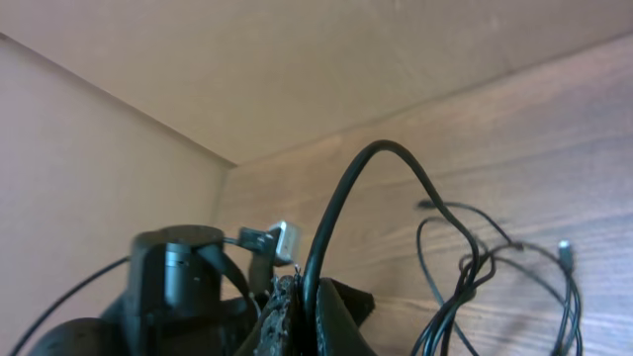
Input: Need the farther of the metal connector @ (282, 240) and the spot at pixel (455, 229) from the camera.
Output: The spot at pixel (455, 229).
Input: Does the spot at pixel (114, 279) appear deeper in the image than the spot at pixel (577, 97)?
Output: Yep.
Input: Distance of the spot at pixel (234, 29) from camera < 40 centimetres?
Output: Nope.
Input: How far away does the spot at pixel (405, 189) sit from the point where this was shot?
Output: 59.6 centimetres.
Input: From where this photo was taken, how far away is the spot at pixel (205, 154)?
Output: 108.6 centimetres.
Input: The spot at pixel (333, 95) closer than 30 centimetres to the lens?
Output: Nope.
